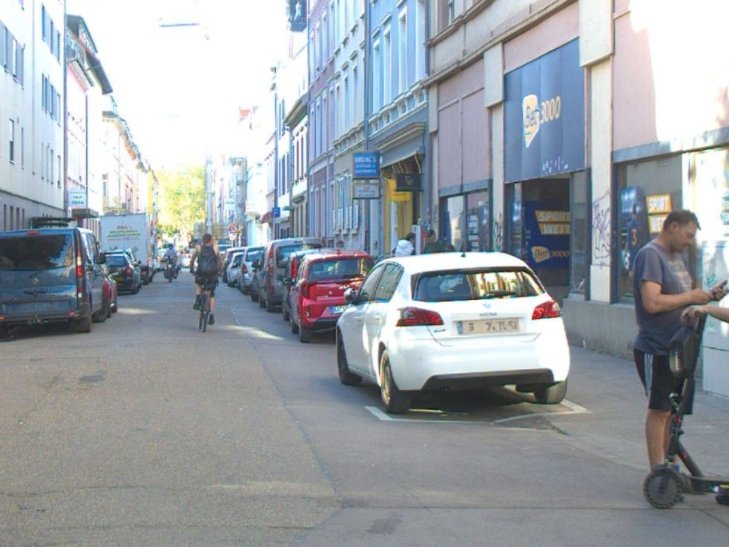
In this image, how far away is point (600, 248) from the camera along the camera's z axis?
18.6 m

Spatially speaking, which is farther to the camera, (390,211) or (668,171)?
(390,211)

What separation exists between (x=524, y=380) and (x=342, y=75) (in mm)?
36678

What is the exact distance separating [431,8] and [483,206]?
6.39m

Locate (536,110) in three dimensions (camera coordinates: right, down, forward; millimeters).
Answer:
(2795, -2546, 21512)

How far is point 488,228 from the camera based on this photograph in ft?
82.5

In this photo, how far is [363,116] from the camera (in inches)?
1671

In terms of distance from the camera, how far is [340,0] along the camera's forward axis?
4888cm

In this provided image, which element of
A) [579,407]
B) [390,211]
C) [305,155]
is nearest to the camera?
[579,407]

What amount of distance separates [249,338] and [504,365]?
959 centimetres

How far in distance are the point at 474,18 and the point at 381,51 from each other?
13.1 m

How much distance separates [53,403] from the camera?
12.5m

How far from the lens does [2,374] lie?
15.3 metres

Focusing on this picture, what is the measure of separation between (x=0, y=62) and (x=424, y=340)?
104ft

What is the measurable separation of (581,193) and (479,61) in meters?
6.34

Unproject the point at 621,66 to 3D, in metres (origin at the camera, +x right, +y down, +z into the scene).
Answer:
(3.37, -2.60, 17.55)

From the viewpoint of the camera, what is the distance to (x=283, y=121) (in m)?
77.8

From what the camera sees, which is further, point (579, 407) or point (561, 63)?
point (561, 63)

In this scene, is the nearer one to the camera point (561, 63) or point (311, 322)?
point (561, 63)

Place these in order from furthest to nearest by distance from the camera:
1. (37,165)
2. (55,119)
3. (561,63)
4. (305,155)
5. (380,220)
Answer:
(305,155)
(55,119)
(37,165)
(380,220)
(561,63)

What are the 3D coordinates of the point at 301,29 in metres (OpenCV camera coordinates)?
(-3.49, -12.83, 71.23)

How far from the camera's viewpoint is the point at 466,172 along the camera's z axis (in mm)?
26654

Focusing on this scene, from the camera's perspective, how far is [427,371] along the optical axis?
12352mm
